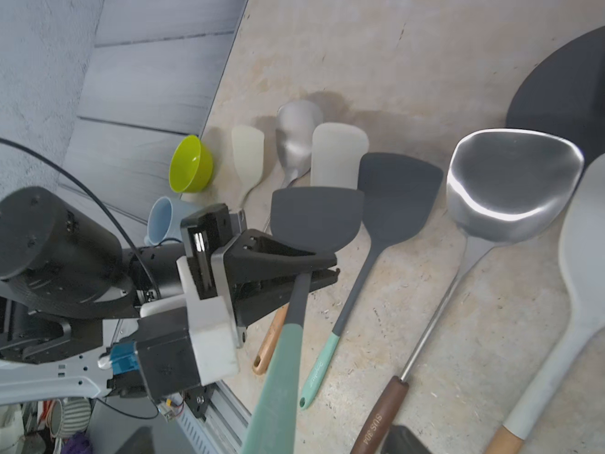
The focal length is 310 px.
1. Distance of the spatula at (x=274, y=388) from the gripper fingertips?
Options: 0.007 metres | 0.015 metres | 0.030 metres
0.030 metres
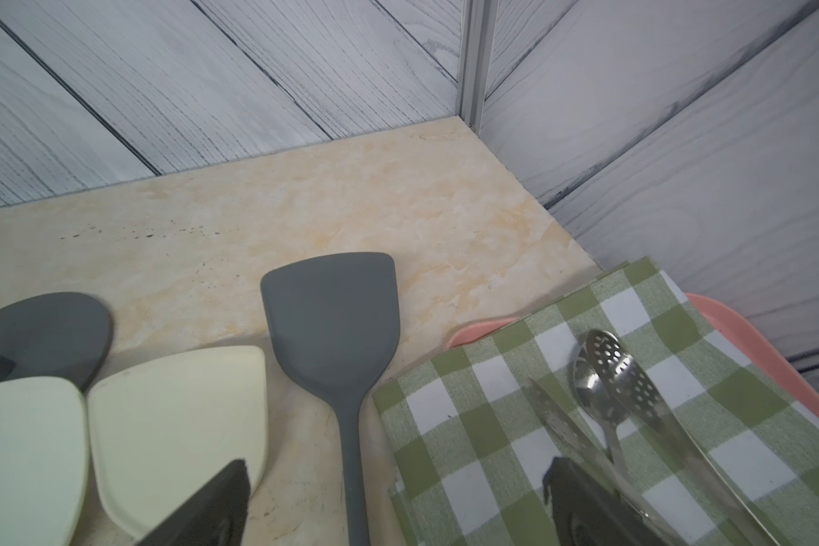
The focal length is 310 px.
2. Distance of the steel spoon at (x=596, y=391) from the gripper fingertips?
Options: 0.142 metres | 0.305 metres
0.142 metres
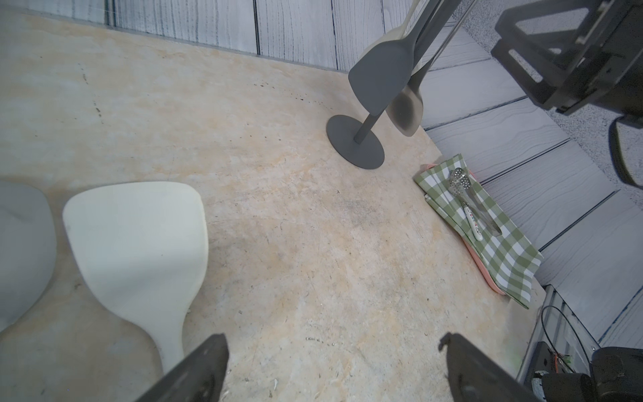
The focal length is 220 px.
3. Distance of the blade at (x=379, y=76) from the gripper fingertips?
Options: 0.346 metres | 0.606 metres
0.346 metres
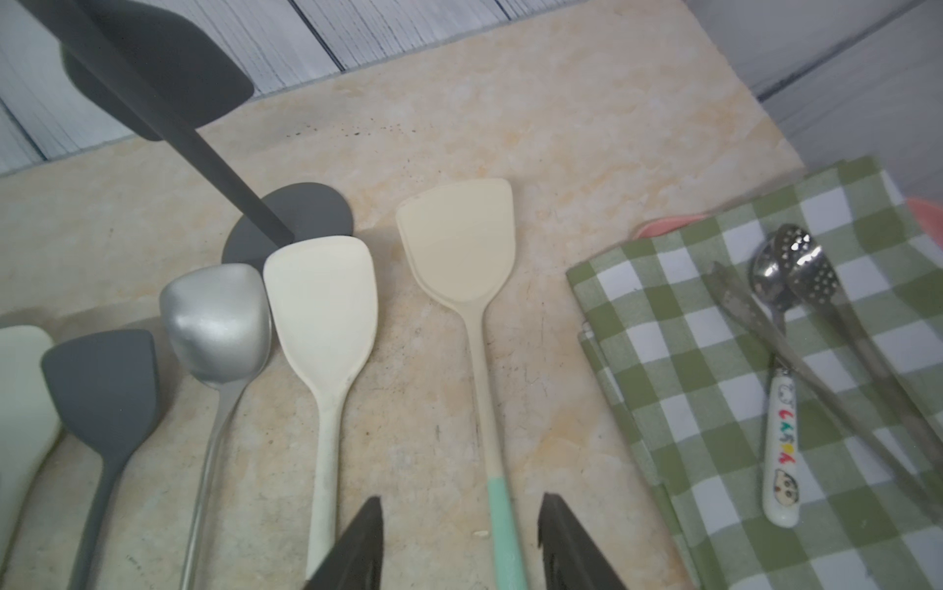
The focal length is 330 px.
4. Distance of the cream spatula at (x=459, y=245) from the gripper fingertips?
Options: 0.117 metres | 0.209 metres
0.209 metres
